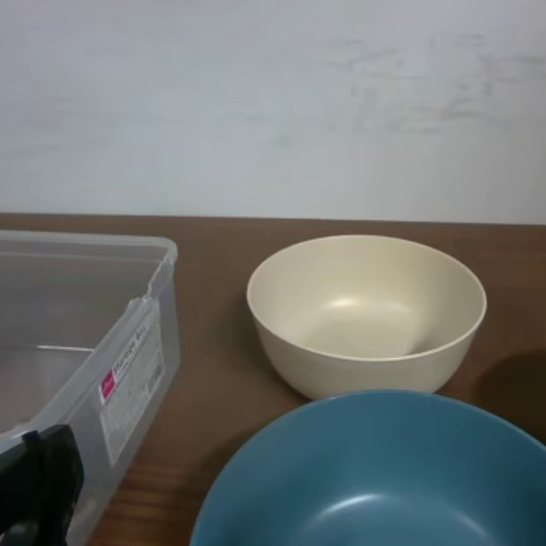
Operator: Pushed sideways the short way to the frame's border, which border does the container at (9, 335) hit, right or left?
Robot: left
Operator: If the camera pans left, does the container at (9, 335) leave the frame earlier or later than whatever is at the centre right now?
Robot: later
